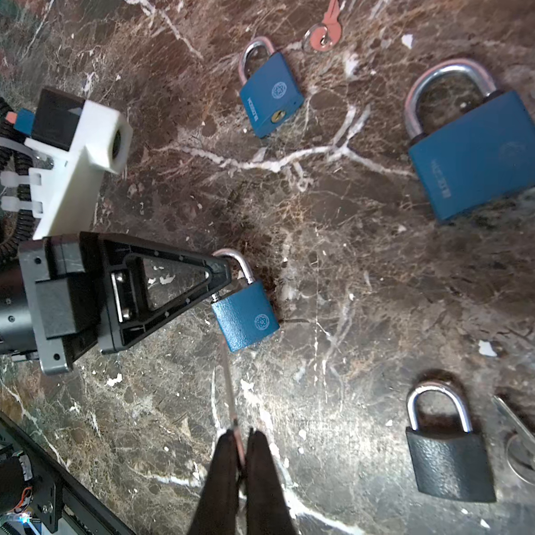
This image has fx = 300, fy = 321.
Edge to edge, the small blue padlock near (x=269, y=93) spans 3.7 cm.
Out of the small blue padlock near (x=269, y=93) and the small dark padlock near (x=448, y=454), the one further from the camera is the small blue padlock.
